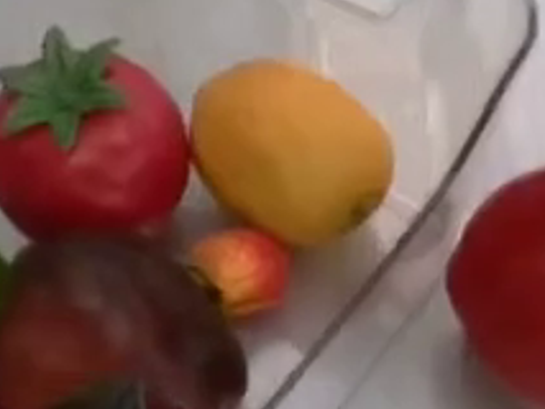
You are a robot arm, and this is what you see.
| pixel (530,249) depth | 21.9cm |
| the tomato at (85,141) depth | 25.0cm |
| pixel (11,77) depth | 26.2cm |
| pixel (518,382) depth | 23.1cm |
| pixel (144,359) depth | 21.3cm |
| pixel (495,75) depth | 35.1cm |
